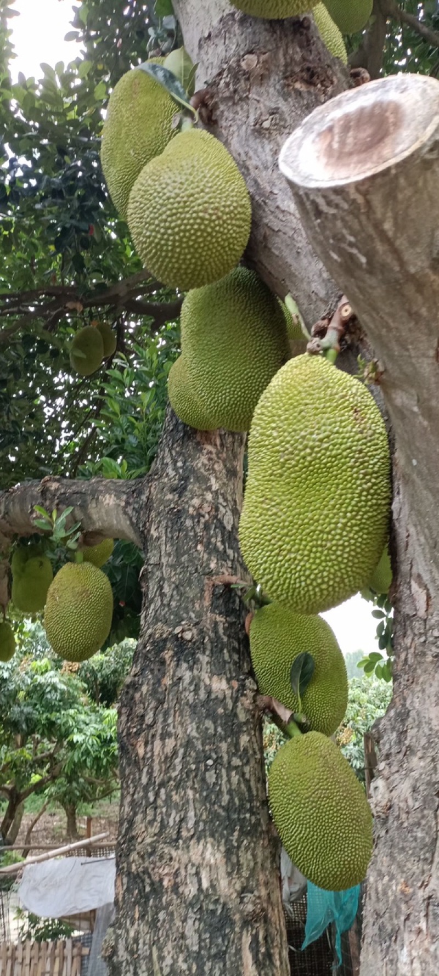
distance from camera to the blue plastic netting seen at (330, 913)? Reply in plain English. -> The blue plastic netting seen at (330, 913) lies at roughly 416 cm from the camera.
